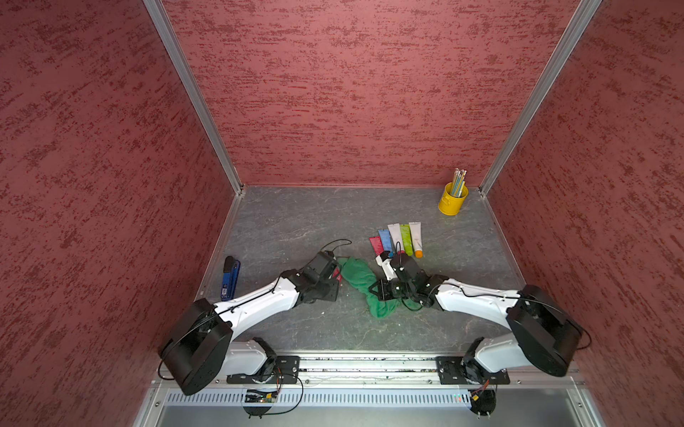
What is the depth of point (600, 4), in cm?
69.8
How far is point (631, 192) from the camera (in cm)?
61.8
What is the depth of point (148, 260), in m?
0.716
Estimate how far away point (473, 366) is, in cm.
65.9
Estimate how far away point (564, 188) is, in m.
0.811
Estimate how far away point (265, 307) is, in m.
0.519
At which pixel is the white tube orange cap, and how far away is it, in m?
(415, 228), 1.078 m
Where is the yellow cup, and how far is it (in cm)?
(449, 204), 108.1 cm
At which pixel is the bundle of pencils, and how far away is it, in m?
(459, 180), 1.059 m
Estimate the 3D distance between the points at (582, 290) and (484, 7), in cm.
85.6
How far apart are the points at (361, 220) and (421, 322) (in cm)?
46.5
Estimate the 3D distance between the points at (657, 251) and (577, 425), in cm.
50.7
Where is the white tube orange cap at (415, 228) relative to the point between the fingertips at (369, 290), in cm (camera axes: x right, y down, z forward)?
20.9, -19.2, 21.6
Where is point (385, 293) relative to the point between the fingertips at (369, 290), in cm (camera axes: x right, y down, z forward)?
4.1, -1.8, -9.4
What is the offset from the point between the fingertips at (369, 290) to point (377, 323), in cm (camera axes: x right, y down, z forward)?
2.3, 10.3, -2.3
